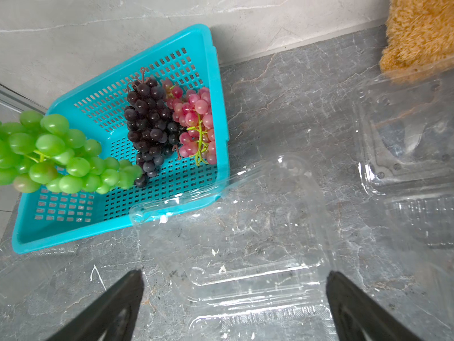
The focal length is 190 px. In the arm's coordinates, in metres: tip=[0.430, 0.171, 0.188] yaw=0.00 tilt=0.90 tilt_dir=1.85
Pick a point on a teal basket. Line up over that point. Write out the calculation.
Teal basket: pixel (59, 218)
Going straight down, the gripper lands at: (282, 264)
Gap right in the picture ≈ -0.363 m
Gap up in the picture ≈ 0.064 m
Picture right, in the arm's axes = (cos(yaw), sin(yaw)) = (cos(0.00), sin(0.00)) = (1.000, 0.000)
Picture up, in the arm's axes = (-sin(yaw), cos(yaw)) = (0.000, 1.000)
Move = gap right · picture right + gap up · picture up = -0.363 · (1.000, 0.000) + 0.064 · (0.000, 1.000) = (-0.363, 0.064) m
Goal = tip + move = (0.430, 0.171) + (-0.363, 0.064) = (0.067, 0.235) m
Length of the move = √((-0.363)² + 0.064²) = 0.369 m
Already lined up (within 0.02 m)? 0.369 ≥ 0.02, so no
